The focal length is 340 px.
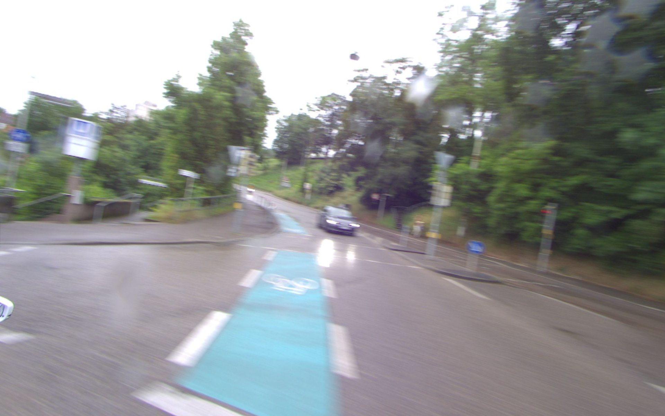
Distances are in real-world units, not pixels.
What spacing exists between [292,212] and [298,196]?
2556 cm

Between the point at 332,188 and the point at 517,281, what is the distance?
40.4 meters

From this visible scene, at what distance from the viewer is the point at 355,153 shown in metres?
38.3

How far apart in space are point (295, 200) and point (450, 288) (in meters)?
49.6

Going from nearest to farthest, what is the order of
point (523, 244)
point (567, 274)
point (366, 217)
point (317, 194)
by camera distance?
point (567, 274), point (523, 244), point (366, 217), point (317, 194)

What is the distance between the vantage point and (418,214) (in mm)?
30819

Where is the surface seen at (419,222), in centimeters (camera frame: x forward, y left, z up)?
(2685, -670, -40)

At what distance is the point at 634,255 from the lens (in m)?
14.8

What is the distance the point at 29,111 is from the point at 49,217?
54320 millimetres

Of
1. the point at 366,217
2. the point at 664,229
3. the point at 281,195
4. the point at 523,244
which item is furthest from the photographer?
the point at 281,195

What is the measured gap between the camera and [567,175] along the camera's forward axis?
18.3m

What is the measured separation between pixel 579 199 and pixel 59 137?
66.4 metres

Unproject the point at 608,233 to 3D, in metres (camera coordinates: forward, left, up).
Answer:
(16.54, -13.27, -0.76)

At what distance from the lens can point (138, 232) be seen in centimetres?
1007

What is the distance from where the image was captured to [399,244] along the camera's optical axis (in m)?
19.5

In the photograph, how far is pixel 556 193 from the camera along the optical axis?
1694 centimetres

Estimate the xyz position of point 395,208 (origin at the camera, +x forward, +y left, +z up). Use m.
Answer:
(38.30, -6.88, 0.89)

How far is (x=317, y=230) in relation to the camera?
63.6 ft

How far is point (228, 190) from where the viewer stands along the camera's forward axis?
73.8ft

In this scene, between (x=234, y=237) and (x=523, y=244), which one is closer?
(x=234, y=237)

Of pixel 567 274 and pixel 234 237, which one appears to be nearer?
pixel 234 237

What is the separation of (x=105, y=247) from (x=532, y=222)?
63.5ft

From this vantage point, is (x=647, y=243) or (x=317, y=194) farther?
(x=317, y=194)
